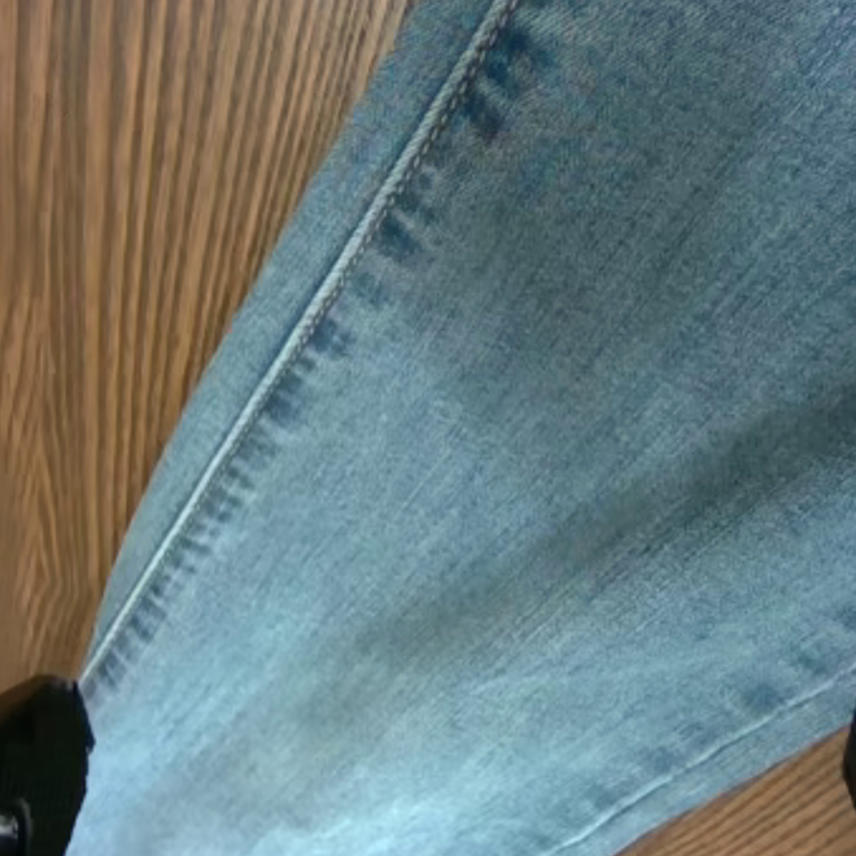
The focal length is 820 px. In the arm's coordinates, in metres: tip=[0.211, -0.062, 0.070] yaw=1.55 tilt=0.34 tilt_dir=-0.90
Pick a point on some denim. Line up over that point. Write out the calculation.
Denim: pixel (753, 344)
Spot straight below the gripper: (578, 364)
Error right in the picture: about 0.031 m
Error up in the picture: about 0.010 m
Picture right, in the arm's axes = (cos(yaw), sin(yaw)) = (cos(1.55), sin(1.55)) = (0.021, 1.000)
Picture up, in the arm's axes = (-sin(yaw), cos(yaw)) = (-1.000, 0.021)
Move = error right * picture right + error up * picture up = 0.031 * (0.021, 1.000) + 0.010 * (-1.000, 0.021) = (-0.009, 0.031) m
Target = tip + move = (0.211, -0.062) + (-0.009, 0.031) = (0.202, -0.031) m
Distance to move = sqrt((-0.009)^2 + 0.031^2) = 0.032 m
Lined up already (within 0.02 m)? 0.032 >= 0.02, so no
